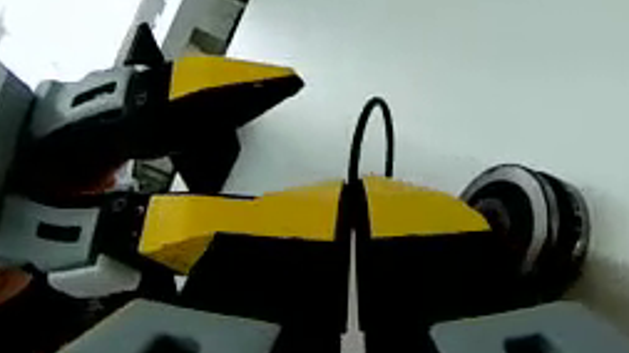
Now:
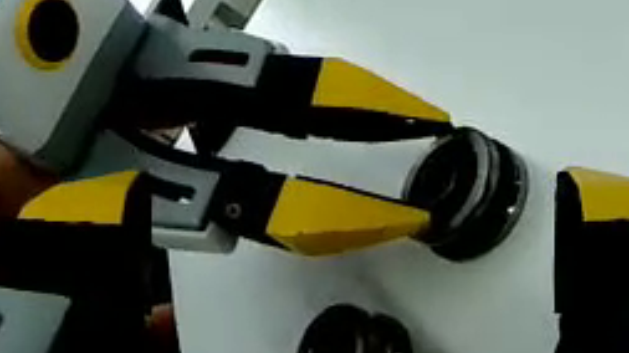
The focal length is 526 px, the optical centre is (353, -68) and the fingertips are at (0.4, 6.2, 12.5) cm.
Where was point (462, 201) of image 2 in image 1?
[529, 235]
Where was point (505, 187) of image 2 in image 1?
[568, 219]
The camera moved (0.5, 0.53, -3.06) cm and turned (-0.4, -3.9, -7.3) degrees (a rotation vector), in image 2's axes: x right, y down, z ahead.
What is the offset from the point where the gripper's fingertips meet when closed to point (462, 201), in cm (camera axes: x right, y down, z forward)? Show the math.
In image 1: (529, 235)
Lens distortion: too large to triangulate
Depth ≈ 13.8 cm
Right of the camera ≈ 3.2 cm
Down from the camera ≈ 7.9 cm
Offset = (right, down, depth) − fingertips = (3.2, 7.9, 13.8) − (0.4, 6.2, 12.5) = (2.8, 1.7, 1.3) cm
Between the fingers? maybe
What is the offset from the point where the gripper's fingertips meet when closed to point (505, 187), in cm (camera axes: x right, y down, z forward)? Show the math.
In image 1: (568, 219)
Lens distortion: too large to triangulate
Depth ≈ 13.9 cm
Right of the camera ≈ 4.6 cm
Down from the camera ≈ 7.6 cm
Offset = (right, down, depth) − fingertips = (4.6, 7.6, 13.9) − (0.4, 6.2, 12.5) = (4.2, 1.4, 1.4) cm
Between the fingers? maybe
